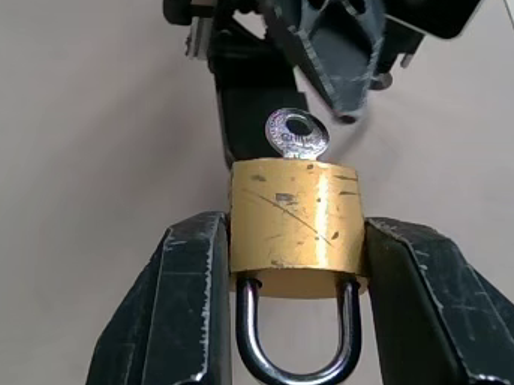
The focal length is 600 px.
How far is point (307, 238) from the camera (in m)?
0.099
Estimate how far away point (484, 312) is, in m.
0.070
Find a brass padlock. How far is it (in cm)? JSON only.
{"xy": [295, 238], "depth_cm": 9.9}
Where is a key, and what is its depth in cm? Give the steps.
Position in the image: (292, 131)
Edges: (265, 133), (327, 133)
Span in pixels = 327 − 265 = 62 px
True span ≈ 1.5 cm
Distance = focal length × true span ÷ span in pixels = 600 × 1.5 ÷ 62 = 14.5 cm
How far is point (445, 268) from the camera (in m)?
0.077
